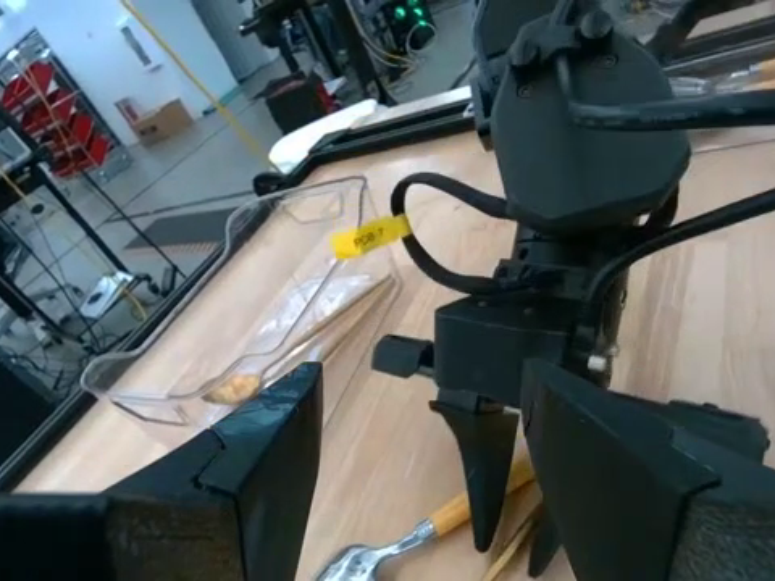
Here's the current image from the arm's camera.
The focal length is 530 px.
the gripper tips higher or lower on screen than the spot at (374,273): lower
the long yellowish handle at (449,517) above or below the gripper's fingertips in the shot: below
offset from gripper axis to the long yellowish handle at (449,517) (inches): right 1.4; down 6.2
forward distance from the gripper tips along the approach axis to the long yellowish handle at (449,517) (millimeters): 134
